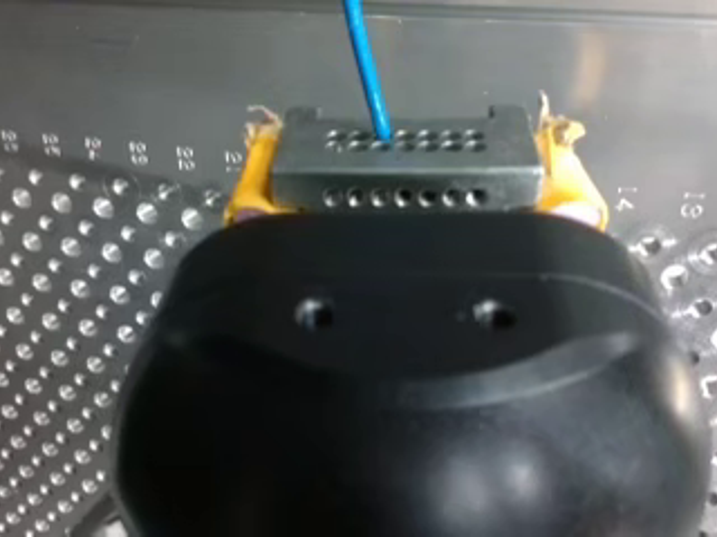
- nearer of the spot at (19, 303) and the spot at (299, 330): The spot at (299, 330)
- nearer of the spot at (462, 412) and the spot at (621, 204): The spot at (462, 412)
- nearer of the spot at (498, 424) and the spot at (384, 233): The spot at (498, 424)
- distance camera to the spot at (413, 338): 2.8 in
- the spot at (498, 424) to the spot at (413, 338) dist: 0.5 in
- Distance (the spot at (299, 330), the spot at (19, 303)): 11.3 in
